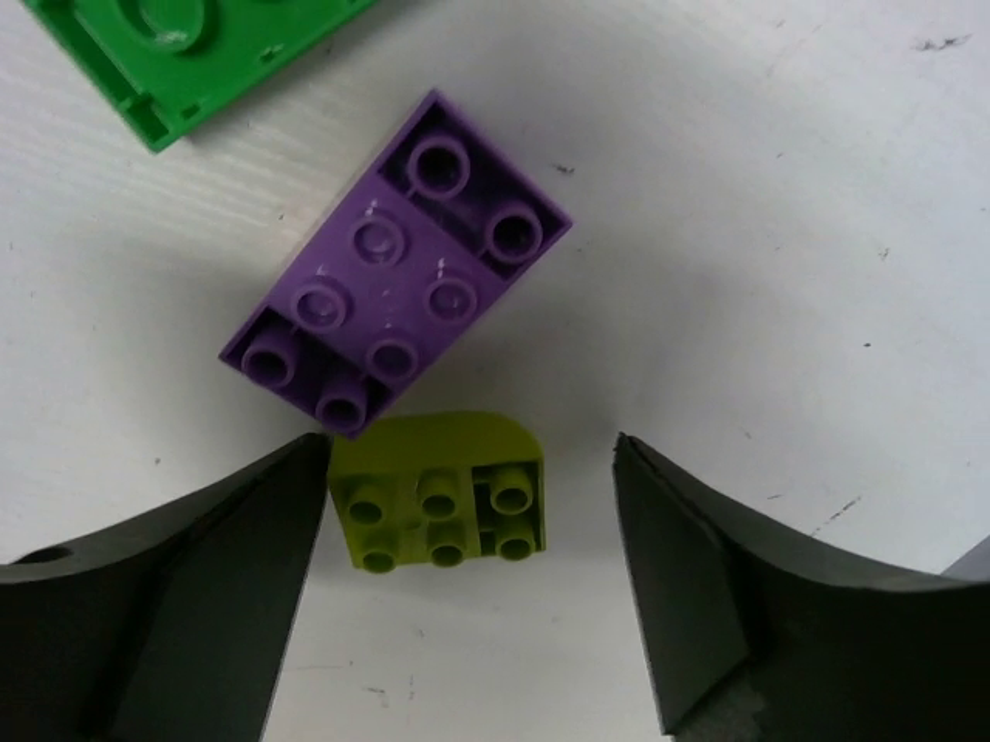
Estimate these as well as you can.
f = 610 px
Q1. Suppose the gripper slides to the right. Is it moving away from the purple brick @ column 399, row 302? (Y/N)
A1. Y

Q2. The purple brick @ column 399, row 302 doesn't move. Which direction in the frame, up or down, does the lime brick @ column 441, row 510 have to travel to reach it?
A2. Up

